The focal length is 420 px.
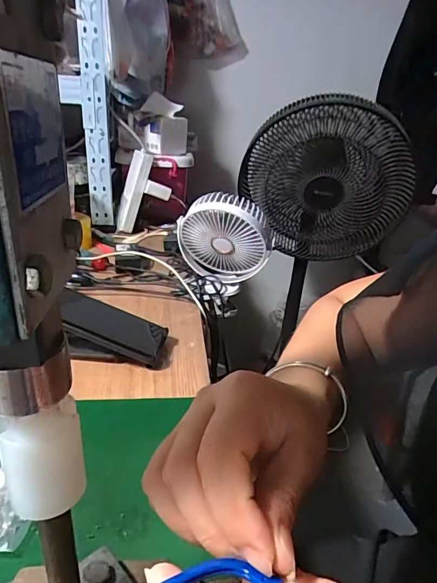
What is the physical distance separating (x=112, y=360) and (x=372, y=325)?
324 millimetres

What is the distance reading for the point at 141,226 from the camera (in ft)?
3.241

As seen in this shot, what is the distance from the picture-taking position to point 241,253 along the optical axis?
699mm

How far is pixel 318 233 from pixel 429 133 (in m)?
0.672

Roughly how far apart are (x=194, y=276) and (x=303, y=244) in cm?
48.9

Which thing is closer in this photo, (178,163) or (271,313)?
(178,163)

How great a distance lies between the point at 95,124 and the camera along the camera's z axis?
89.5cm

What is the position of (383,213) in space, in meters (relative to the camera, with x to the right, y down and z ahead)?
(0.400, -0.188, 1.018)

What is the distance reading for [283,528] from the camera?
148 millimetres

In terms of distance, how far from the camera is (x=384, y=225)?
104.3 centimetres

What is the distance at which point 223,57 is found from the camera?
144.4cm

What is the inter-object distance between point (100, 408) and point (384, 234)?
2.868 ft

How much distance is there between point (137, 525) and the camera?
0.334 m

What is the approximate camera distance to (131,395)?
47.1 centimetres

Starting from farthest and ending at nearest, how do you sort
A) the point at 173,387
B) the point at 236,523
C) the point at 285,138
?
the point at 285,138 > the point at 173,387 > the point at 236,523

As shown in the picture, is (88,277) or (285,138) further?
(285,138)

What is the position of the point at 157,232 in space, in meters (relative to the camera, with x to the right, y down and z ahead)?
(-0.144, -0.138, 0.988)

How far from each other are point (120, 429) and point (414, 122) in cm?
138.0

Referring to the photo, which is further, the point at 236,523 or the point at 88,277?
the point at 88,277

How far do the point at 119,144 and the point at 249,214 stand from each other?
64.3cm

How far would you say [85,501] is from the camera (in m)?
0.344

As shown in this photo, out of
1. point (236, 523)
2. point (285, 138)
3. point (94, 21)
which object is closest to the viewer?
point (236, 523)

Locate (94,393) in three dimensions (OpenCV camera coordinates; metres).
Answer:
(-0.137, 0.113, 0.466)
